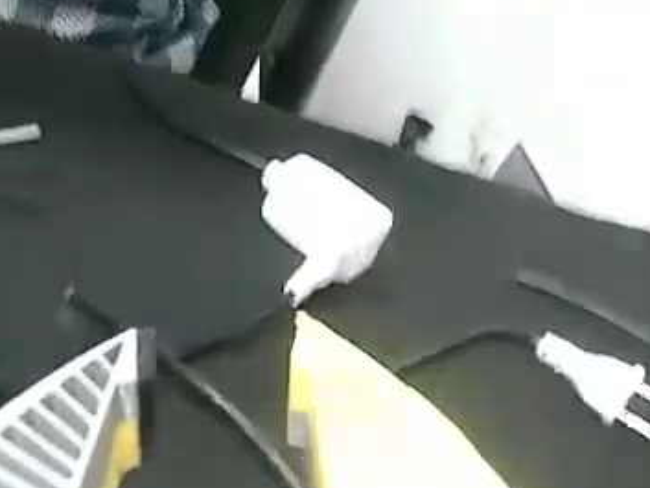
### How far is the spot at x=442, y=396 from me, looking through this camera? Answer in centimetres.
30.4 cm.

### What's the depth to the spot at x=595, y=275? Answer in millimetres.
421 mm.

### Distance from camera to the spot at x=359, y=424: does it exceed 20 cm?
No.

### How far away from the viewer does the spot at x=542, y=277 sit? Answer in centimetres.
39.8 cm.

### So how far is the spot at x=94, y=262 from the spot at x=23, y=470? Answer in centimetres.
19.2 cm.

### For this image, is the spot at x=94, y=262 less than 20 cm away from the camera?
No.

